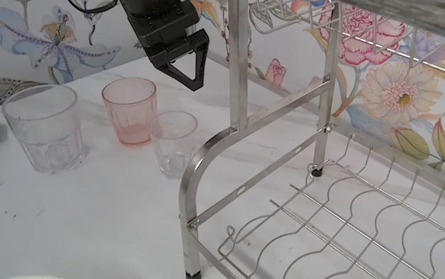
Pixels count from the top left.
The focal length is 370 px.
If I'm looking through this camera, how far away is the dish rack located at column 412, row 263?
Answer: Around 41.2 centimeters.
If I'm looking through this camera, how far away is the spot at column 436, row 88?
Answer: Around 52.5 centimeters.
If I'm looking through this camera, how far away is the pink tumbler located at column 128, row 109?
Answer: Around 55.9 centimeters.
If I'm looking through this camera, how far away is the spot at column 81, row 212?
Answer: Around 50.9 centimeters.
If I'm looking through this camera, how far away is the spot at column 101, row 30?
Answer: Around 82.6 centimeters.
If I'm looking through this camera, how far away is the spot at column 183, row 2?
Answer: Around 41.5 centimeters.
